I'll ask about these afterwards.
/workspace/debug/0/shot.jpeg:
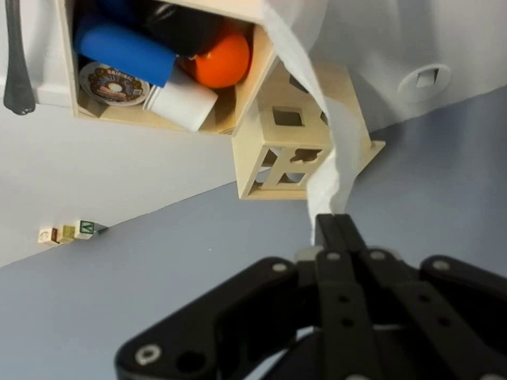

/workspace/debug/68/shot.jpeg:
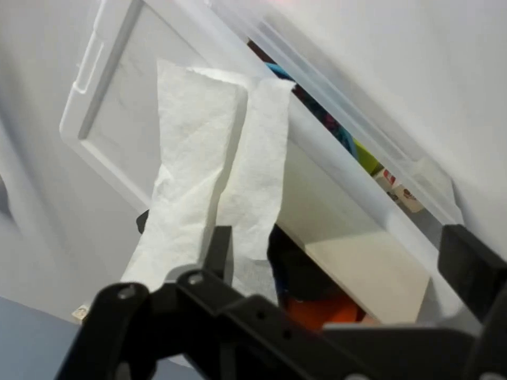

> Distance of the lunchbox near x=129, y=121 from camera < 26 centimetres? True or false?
false
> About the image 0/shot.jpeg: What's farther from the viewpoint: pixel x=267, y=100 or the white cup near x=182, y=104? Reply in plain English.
Pixel x=267, y=100, it's more distant.
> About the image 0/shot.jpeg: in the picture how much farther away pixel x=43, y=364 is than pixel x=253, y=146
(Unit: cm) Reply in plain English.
About 35.1 centimetres further away.
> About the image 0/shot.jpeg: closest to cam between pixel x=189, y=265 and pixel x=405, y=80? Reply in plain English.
Pixel x=405, y=80 is nearer the lens.
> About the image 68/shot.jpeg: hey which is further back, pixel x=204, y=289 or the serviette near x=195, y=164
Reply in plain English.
The serviette near x=195, y=164 is further.
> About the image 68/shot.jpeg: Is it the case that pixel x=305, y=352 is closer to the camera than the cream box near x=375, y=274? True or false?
true
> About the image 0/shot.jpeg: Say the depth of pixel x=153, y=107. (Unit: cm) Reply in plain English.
It's about 28.6 centimetres away.
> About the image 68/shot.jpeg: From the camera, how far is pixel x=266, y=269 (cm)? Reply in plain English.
Its depth is about 20.7 centimetres.
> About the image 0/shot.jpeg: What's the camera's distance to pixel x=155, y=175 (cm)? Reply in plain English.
Maybe 72.0 centimetres.
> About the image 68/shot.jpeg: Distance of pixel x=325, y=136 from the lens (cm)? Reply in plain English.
25.4 centimetres.
